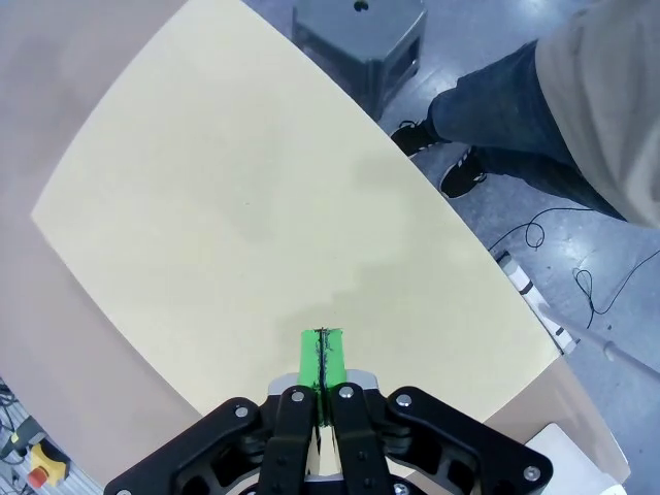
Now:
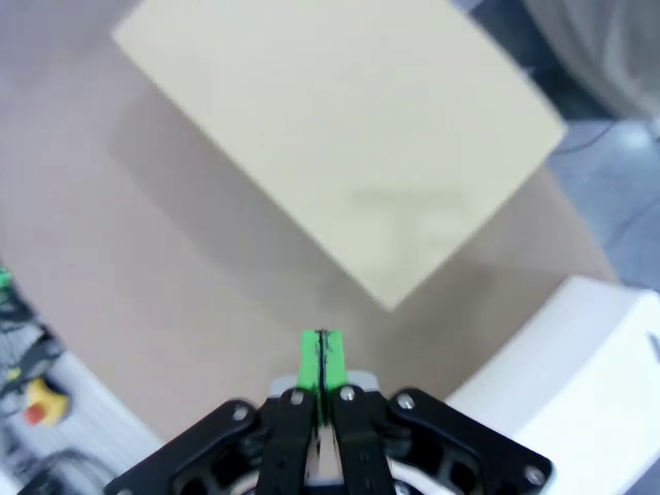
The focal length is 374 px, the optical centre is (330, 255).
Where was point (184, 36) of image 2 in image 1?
[98, 241]
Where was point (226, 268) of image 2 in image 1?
[193, 416]
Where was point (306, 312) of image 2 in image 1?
hidden
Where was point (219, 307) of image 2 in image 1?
hidden
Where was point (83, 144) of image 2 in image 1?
[43, 276]
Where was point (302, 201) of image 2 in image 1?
hidden
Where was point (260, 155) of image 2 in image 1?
[196, 392]
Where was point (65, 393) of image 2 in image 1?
[61, 460]
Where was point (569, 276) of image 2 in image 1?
[548, 425]
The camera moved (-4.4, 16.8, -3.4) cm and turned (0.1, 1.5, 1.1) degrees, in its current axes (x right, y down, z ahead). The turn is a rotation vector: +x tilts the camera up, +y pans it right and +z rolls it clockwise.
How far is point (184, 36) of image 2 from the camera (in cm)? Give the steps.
Match in image 1: (98, 241)
Lens distortion: too large to triangulate
Depth by eye ≈ 24.5 cm
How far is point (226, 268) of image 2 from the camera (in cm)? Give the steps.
Match in image 1: (193, 416)
Lens distortion: too large to triangulate
Depth by eye ≈ 39.7 cm
